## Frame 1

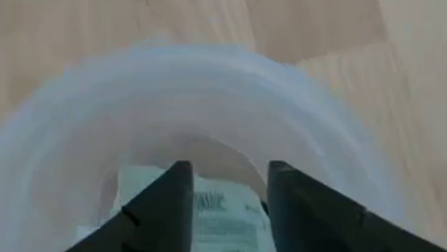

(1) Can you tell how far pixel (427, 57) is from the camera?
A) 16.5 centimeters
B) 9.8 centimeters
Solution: A)
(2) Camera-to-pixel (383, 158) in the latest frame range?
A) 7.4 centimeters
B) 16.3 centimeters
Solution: B)
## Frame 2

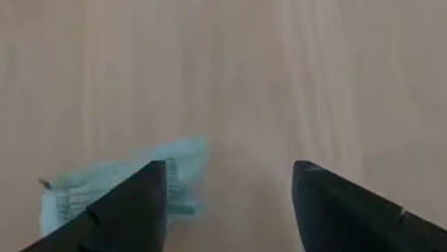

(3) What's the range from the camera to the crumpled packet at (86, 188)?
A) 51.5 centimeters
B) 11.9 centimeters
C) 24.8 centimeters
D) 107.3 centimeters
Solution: B)
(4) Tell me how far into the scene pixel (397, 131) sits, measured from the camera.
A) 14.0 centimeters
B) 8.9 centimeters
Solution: A)
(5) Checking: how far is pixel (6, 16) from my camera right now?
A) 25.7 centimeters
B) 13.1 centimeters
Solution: B)
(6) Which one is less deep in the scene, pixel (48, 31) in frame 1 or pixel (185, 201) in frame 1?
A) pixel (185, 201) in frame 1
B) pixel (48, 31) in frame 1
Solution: A)
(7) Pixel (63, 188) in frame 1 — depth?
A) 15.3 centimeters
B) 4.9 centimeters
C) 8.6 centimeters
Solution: A)
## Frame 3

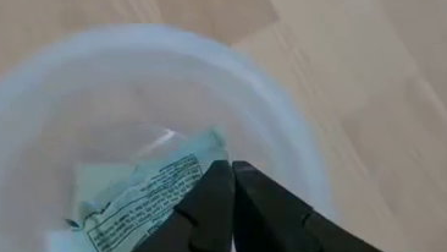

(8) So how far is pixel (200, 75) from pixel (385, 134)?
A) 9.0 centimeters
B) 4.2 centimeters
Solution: A)
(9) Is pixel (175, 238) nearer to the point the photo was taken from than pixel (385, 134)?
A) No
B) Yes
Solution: B)
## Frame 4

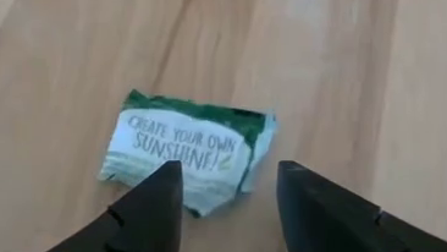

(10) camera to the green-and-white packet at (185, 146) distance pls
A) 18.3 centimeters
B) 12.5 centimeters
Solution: B)
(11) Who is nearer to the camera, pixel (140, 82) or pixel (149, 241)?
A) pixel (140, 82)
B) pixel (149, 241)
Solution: B)
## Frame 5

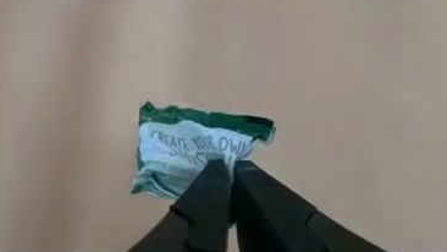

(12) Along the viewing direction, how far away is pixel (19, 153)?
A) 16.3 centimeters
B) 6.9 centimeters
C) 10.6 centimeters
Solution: A)
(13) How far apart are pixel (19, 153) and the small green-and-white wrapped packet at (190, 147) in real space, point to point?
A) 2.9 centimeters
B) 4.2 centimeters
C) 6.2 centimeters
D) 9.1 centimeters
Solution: D)
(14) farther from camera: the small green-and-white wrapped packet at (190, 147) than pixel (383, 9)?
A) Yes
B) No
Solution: B)
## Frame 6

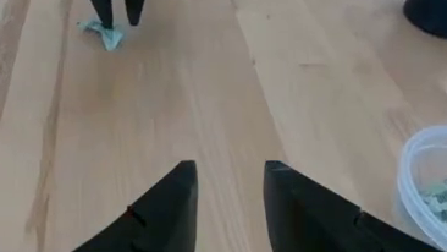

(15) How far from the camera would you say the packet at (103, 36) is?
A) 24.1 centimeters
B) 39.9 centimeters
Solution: B)
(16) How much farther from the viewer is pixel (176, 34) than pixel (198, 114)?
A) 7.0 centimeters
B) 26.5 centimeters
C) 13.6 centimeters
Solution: A)
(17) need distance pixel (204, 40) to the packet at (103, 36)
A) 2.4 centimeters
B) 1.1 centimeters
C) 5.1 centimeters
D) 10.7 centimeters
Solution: D)
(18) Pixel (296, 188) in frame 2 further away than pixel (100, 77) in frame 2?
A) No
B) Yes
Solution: A)
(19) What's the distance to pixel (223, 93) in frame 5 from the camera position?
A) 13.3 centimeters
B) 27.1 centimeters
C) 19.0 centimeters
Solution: C)
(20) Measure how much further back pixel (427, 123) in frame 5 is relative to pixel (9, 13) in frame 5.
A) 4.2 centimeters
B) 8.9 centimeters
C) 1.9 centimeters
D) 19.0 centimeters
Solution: A)
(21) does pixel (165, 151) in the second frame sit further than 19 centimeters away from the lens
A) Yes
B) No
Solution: B)
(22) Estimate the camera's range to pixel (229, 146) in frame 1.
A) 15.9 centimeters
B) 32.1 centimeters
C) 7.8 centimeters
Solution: A)
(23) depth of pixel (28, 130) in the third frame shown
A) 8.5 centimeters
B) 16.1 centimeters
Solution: B)
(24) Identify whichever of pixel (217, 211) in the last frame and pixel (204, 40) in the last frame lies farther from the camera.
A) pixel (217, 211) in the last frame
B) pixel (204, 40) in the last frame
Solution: B)
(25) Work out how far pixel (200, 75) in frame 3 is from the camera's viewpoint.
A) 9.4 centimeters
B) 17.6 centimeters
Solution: B)
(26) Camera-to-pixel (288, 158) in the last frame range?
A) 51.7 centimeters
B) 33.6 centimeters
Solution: B)
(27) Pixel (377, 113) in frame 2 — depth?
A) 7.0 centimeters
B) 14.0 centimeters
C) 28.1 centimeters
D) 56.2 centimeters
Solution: B)
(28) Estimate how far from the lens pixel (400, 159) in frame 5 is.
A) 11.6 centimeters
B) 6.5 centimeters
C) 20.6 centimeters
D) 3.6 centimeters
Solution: C)
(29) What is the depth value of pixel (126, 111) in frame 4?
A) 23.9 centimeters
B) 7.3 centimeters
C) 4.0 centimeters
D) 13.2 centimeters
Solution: D)
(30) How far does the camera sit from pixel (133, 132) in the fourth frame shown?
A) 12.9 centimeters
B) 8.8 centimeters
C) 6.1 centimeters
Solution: A)
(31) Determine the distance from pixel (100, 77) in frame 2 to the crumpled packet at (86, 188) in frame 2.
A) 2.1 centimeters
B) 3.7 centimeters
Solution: B)
